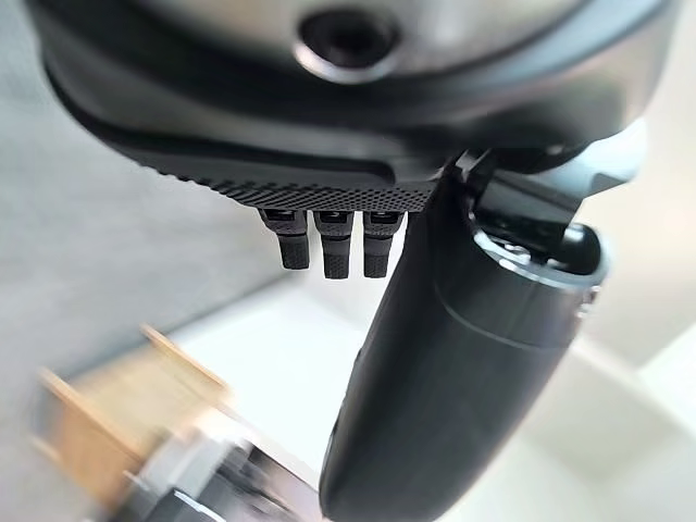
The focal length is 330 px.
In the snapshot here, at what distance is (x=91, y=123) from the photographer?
0.05m

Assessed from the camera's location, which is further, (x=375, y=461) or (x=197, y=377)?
(x=197, y=377)

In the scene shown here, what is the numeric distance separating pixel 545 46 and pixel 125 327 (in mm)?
1236

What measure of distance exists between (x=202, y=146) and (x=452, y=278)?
0.05 metres

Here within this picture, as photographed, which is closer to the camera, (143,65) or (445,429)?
(143,65)

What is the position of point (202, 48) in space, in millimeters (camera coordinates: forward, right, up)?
(46, -22, 31)

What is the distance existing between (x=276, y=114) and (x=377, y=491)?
12.3 centimetres

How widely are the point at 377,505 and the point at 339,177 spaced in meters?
0.12

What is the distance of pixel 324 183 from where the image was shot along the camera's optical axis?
7.2cm

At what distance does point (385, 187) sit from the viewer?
0.07 m

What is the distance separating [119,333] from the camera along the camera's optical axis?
3.274ft

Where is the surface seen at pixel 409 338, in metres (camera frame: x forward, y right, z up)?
(0.093, 0.013, -0.018)

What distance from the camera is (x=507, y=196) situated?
0.201 ft

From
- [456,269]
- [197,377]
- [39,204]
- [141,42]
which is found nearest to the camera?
[141,42]

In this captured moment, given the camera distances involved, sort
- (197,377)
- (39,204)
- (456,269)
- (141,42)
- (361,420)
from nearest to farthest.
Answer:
(141,42)
(456,269)
(361,420)
(39,204)
(197,377)

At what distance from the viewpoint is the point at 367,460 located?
0.11 m

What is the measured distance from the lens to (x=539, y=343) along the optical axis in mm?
77

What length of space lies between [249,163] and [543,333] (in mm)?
73

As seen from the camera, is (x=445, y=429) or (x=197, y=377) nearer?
(x=445, y=429)

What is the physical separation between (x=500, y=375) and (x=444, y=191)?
0.05m

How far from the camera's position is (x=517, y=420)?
0.263 feet

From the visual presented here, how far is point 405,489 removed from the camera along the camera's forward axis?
0.11 m

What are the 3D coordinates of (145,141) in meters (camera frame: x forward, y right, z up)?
(0.057, -0.037, 0.023)
